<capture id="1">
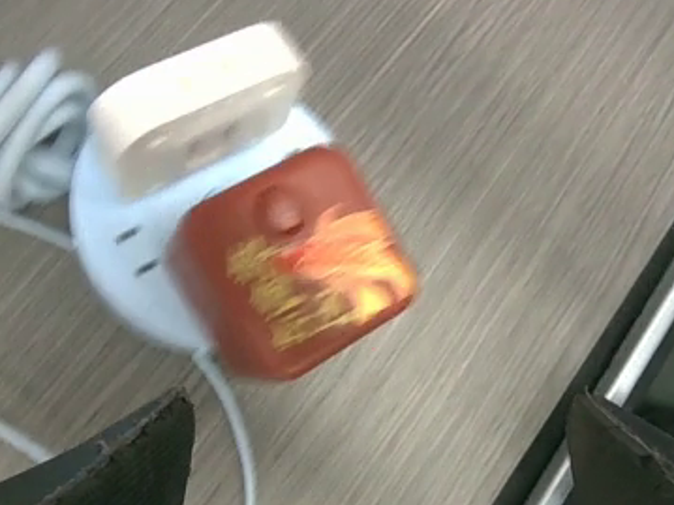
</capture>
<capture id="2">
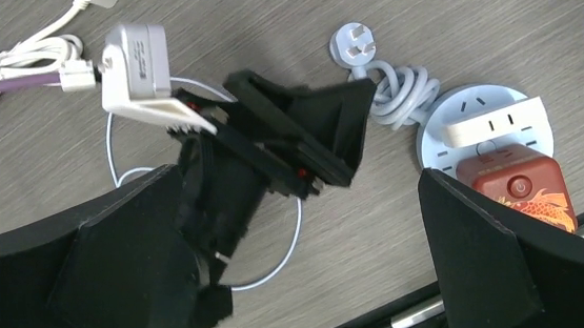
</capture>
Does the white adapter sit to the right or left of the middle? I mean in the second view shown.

Right.

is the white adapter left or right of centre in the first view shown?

Left.

